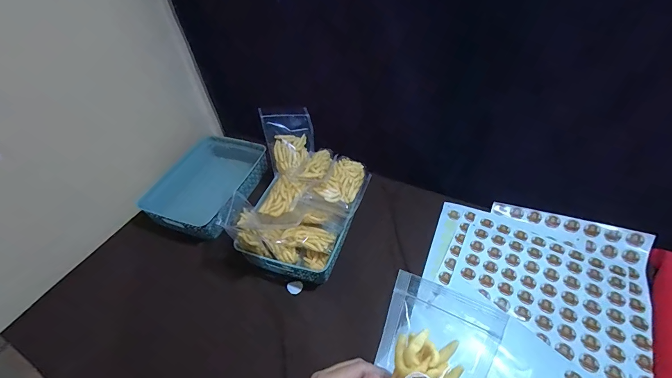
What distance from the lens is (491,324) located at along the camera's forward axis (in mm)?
640

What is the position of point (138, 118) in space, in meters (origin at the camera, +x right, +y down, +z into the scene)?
(-0.464, -0.165, 0.758)

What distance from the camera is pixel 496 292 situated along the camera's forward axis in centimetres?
68.3

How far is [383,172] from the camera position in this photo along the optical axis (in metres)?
0.892

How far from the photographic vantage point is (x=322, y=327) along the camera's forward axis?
84.1 centimetres

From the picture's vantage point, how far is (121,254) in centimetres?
83.3

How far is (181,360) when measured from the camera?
2.380ft

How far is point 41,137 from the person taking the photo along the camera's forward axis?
0.567 metres

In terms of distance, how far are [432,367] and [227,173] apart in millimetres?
793

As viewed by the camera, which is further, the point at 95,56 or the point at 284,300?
the point at 284,300

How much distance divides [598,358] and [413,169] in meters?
0.528

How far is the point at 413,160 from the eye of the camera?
856 millimetres

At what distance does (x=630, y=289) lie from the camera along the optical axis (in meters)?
0.665

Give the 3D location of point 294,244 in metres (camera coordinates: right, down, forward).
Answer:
(-0.093, 0.124, 0.722)

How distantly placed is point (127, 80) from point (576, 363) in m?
1.002

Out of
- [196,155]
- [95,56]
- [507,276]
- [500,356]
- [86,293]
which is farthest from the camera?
[196,155]

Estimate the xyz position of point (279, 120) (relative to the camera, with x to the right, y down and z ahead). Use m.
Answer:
(-0.155, -0.188, 0.887)

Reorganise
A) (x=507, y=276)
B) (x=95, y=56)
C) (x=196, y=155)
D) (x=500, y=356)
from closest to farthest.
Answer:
1. (x=95, y=56)
2. (x=500, y=356)
3. (x=507, y=276)
4. (x=196, y=155)

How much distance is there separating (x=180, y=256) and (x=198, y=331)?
20.3 cm

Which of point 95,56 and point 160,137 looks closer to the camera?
point 95,56

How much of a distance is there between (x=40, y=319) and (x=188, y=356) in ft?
1.119

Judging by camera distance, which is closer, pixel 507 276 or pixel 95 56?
pixel 95 56

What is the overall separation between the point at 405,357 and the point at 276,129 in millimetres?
699
